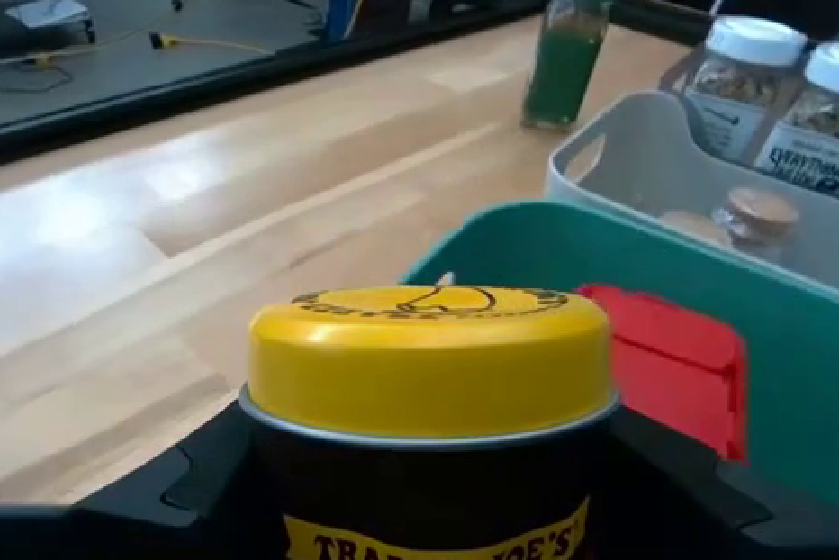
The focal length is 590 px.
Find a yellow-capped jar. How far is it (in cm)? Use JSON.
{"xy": [429, 361], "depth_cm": 6.4}
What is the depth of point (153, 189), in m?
0.35
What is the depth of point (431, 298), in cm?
8.7
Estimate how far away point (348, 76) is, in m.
0.51
